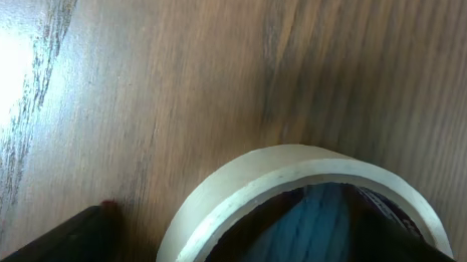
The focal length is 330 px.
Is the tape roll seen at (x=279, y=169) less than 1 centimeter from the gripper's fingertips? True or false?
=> false
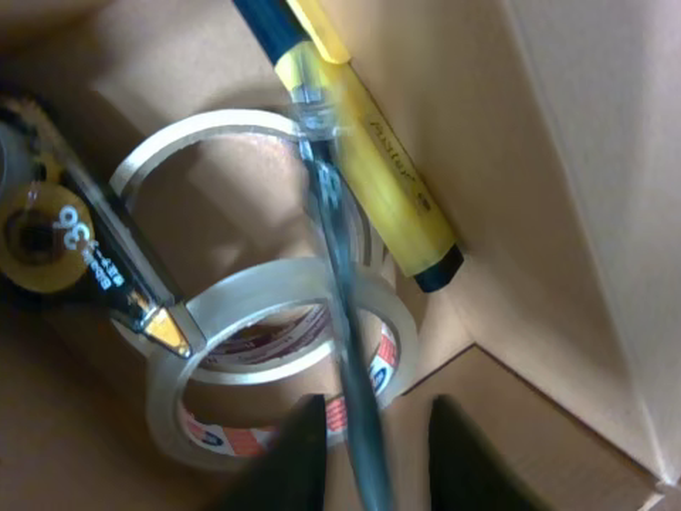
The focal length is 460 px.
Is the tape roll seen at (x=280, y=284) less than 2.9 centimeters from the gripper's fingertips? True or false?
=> false
